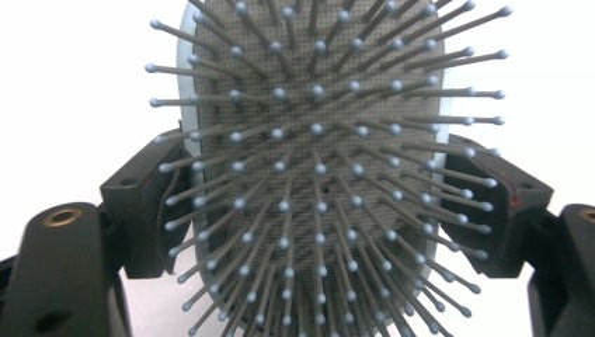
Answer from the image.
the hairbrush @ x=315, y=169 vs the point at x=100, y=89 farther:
the point at x=100, y=89
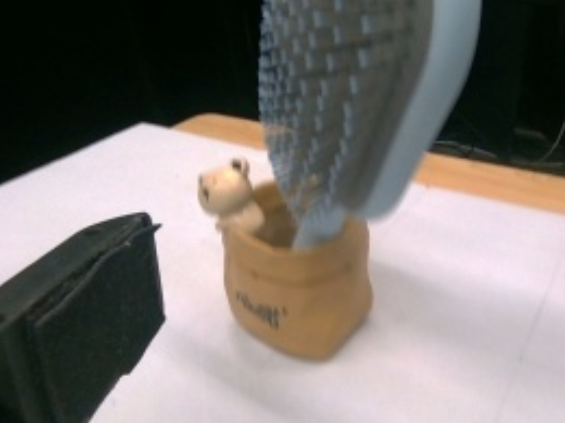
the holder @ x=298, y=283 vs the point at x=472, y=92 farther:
the point at x=472, y=92
